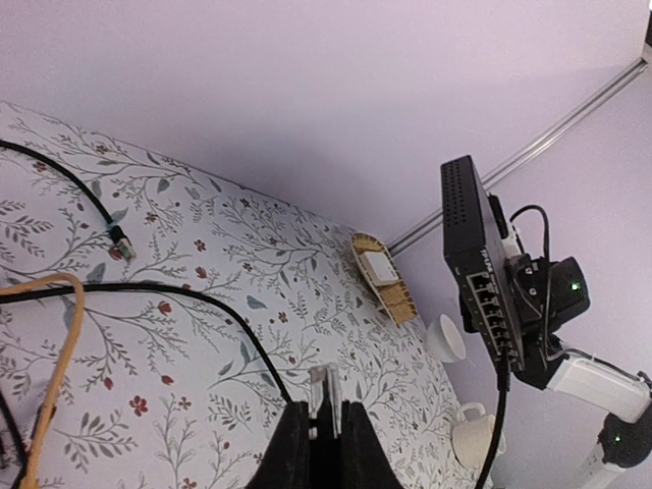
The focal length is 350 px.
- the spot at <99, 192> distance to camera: 13 inches
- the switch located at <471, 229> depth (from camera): 7 inches
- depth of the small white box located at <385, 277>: 28 inches
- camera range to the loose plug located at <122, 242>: 12 inches
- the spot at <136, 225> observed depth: 14 inches
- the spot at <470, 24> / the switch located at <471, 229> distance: 16 inches
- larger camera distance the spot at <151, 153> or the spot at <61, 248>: The spot at <151, 153>
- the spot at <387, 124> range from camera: 22 inches
